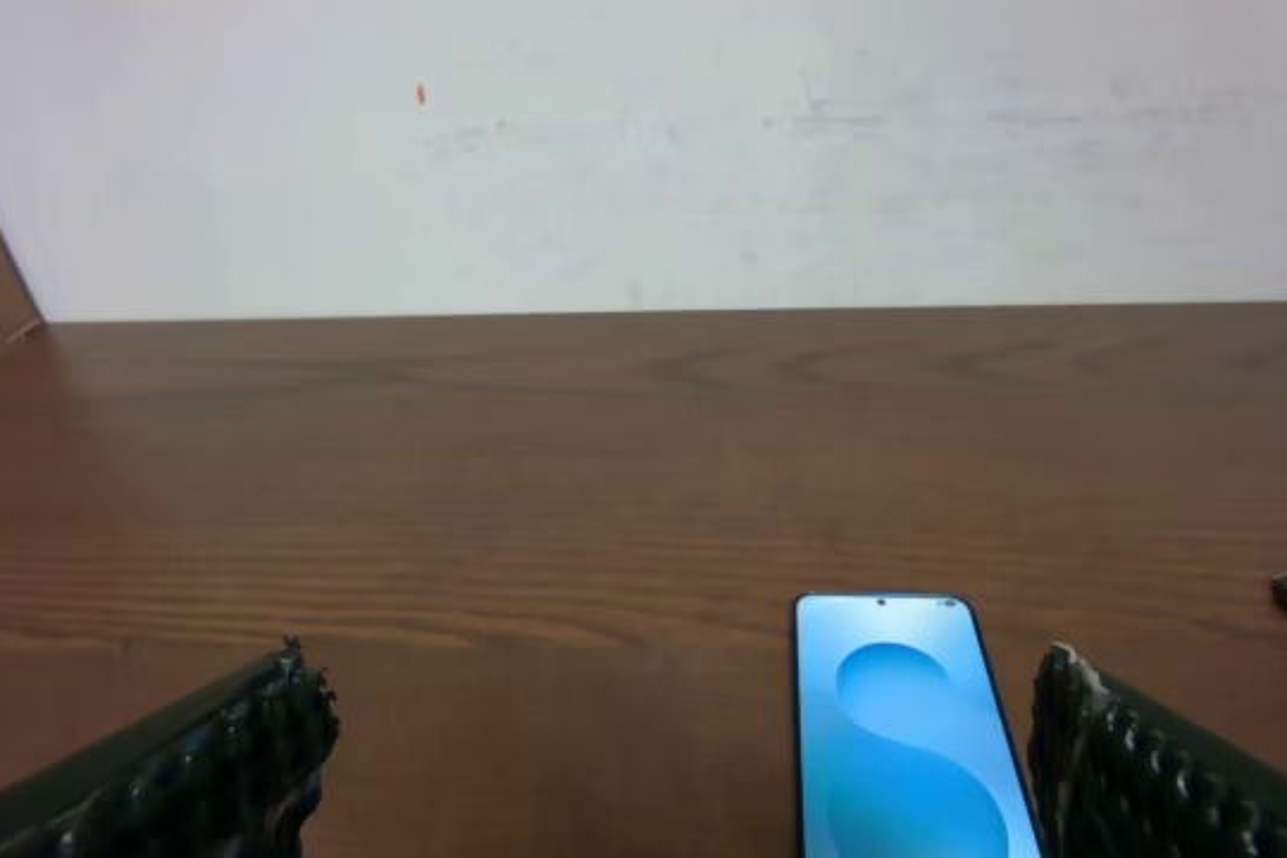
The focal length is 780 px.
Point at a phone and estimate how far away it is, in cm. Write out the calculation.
Position in the image: (911, 790)
Endpoints: (797, 725), (1004, 725)
Size in pixels = 1004 - 797 = 207 px
True size ~ 7.4 cm
Depth = focal length * true size / size in pixels = 780 * 7.4 / 207 = 27.9 cm
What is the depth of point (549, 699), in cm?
29.9
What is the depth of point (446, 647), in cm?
32.3
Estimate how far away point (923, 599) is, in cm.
32.8
